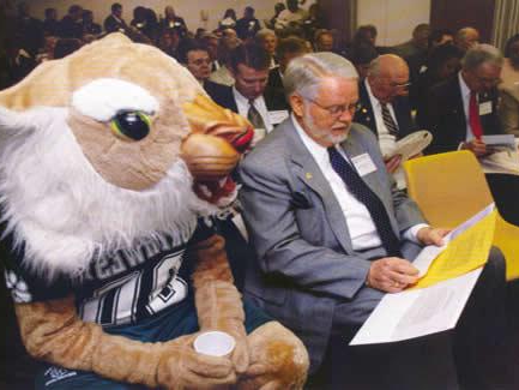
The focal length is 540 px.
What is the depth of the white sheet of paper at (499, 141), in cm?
192.4
